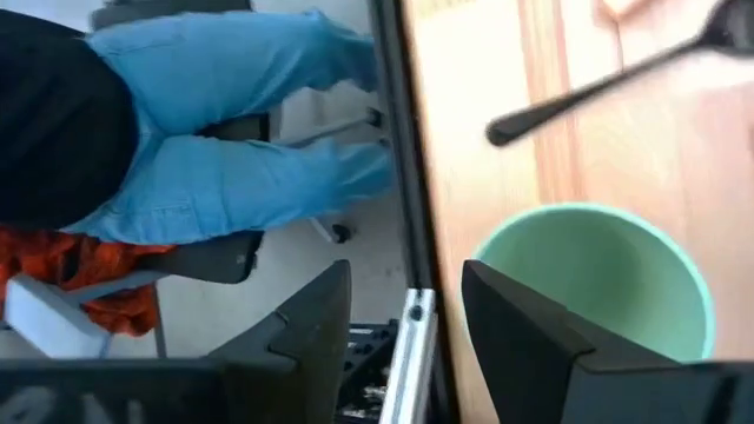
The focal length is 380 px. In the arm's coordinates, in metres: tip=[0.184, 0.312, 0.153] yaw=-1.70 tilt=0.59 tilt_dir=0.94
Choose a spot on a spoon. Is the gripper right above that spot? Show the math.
Spoon: at (726, 37)
Spot straight below the gripper: (514, 222)
Error right in the image: about 0.095 m
Error up in the image: about 0.096 m
Image right, in the arm's axes = (cos(yaw), sin(yaw)) = (cos(-1.70), sin(-1.70)) = (-0.129, -0.992)
Image up, in the arm's axes = (-sin(yaw), cos(yaw)) = (0.992, -0.129)
Move = error right * image right + error up * image up = 0.095 * (-0.129, -0.992) + 0.096 * (0.992, -0.129) = (0.083, -0.107) m
New position = tip + move = (0.184, 0.312) + (0.083, -0.107) = (0.267, 0.205) m
Distance to move = sqrt(0.083^2 + (-0.107)^2) = 0.135 m
Lined up (within 0.02 m)? 0.135 >= 0.02, so no
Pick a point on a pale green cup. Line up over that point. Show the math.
Pale green cup: at (582, 251)
Spot straight below the gripper: (514, 222)
Error right in the image: about 0.040 m
Error up in the image: about -0.001 m
Image right, in the arm's axes = (cos(yaw), sin(yaw)) = (cos(-1.70), sin(-1.70)) = (-0.129, -0.992)
Image up, in the arm's axes = (-sin(yaw), cos(yaw)) = (0.992, -0.129)
Move = error right * image right + error up * image up = 0.040 * (-0.129, -0.992) + (-0.001) * (0.992, -0.129) = (-0.006, -0.040) m
New position = tip + move = (0.184, 0.312) + (-0.006, -0.040) = (0.178, 0.272) m
Distance to move = sqrt((-0.006)^2 + (-0.040)^2) = 0.040 m
Lined up already (within 0.02 m)? 0.040 >= 0.02, so no
